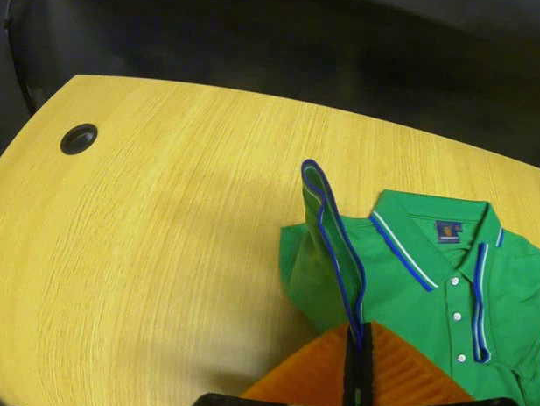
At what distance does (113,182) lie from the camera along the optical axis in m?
0.277

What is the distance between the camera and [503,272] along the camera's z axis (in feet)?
0.717

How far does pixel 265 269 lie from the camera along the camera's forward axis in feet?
0.764

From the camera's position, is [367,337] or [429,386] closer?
[429,386]

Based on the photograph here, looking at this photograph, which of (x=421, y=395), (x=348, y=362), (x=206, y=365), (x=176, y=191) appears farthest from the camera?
(x=176, y=191)

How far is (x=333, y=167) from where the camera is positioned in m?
0.304

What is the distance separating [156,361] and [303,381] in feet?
0.520

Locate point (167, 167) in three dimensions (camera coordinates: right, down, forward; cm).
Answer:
(-11.5, -4.4, 29.4)

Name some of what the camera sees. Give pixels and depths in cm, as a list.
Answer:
- table (139, 240): 24.0 cm

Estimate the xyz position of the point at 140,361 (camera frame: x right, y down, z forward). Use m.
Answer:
(-0.117, 0.139, 0.177)

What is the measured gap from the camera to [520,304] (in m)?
0.196

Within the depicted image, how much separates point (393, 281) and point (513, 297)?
6.20 inches

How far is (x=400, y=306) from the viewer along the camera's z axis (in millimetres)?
205

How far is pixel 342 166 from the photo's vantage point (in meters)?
0.307

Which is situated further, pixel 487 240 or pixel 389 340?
pixel 487 240

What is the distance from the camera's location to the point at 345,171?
302 millimetres

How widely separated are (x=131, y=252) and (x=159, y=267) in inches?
1.30

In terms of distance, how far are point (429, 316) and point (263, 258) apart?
0.158m
